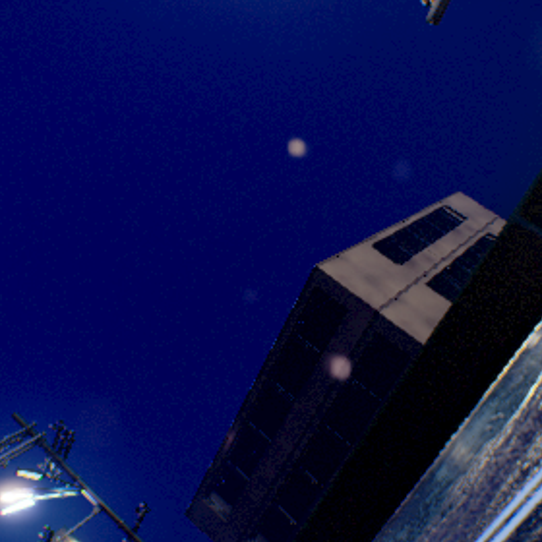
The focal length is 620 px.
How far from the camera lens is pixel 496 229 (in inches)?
1440

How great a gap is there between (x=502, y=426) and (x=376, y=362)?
64.1 ft

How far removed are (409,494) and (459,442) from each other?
336 centimetres

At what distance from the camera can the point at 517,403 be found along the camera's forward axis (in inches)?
216

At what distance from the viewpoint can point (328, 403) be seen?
2572cm

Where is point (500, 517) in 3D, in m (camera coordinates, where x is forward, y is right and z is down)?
(3.10, 1.17, 1.24)

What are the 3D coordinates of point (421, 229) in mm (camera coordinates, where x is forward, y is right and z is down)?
(34664, 8731, -2423)

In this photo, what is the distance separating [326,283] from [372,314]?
87.0 inches

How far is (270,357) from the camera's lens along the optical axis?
87.9ft

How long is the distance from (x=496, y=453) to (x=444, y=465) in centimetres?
416

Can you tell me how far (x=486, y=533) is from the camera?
3.16 m

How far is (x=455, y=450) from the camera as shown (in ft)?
27.8

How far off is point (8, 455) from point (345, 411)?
13.4m

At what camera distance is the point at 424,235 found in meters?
31.8

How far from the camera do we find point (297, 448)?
27.3 metres

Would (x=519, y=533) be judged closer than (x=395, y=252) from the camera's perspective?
Yes

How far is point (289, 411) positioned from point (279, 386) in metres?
1.23

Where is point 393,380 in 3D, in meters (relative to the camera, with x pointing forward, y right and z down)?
(23.85, 4.88, 4.18)

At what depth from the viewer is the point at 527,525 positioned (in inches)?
99.5
